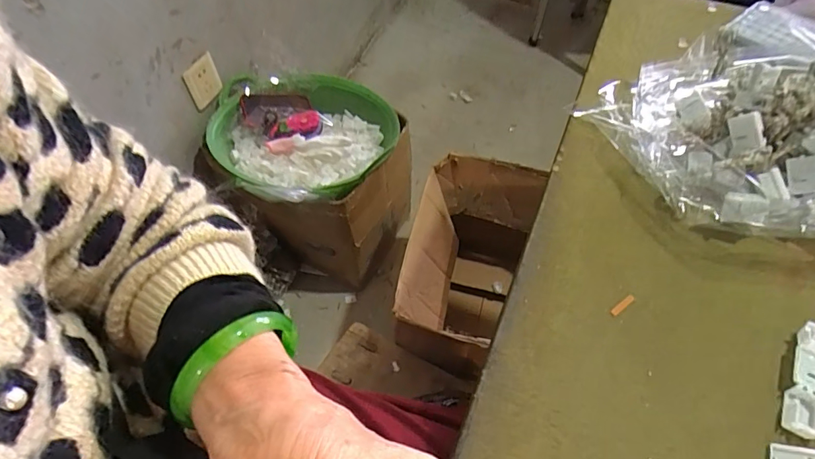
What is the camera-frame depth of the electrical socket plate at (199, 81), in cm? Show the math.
Opposite edges: (208, 51), (198, 111)
Real size across the view ≈ 12.6 cm
Size in pixels = √((208 − 198)² + (111 − 51)²) = 61 px
Focal length ≈ 460 px
Depth = focal length × real size ÷ size in pixels = 460 × 12.6 ÷ 61 = 95.0 cm
